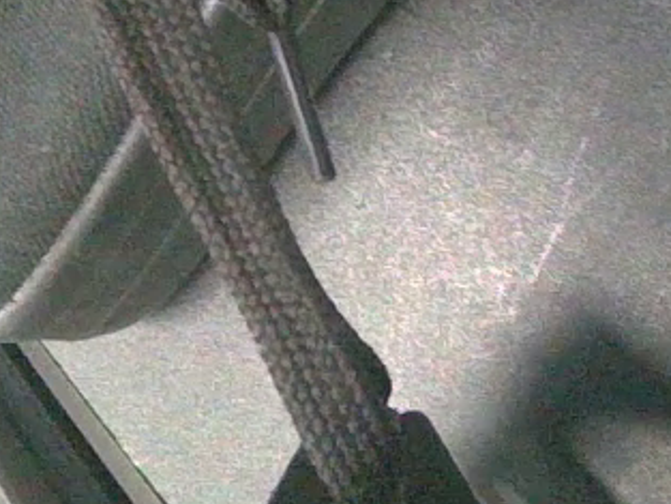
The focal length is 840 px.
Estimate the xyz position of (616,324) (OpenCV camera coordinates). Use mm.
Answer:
(31, 8, 92)

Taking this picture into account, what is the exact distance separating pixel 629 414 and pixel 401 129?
0.044 meters

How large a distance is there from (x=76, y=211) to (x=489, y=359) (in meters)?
0.057

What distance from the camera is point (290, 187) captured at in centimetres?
12.5

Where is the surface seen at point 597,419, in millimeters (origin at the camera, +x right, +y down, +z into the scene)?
(29, 18, 95)

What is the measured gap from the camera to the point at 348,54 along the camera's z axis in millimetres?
114

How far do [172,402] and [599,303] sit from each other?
86 mm

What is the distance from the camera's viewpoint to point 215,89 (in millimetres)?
74

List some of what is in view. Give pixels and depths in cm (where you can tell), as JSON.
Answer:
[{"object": "flat woven black lace", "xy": [187, 97]}, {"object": "stiff aglet", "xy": [303, 104], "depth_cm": 9.3}]

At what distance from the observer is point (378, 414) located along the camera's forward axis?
7.8 cm

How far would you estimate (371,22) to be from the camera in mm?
106

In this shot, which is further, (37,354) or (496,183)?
(37,354)

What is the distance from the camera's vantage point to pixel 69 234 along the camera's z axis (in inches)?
4.52

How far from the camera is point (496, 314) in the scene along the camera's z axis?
0.336 ft

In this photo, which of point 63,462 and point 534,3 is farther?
point 63,462

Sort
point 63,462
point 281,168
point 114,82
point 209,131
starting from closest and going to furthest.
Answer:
point 209,131, point 114,82, point 281,168, point 63,462

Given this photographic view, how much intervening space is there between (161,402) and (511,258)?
80 mm

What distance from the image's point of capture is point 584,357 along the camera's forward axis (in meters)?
0.095
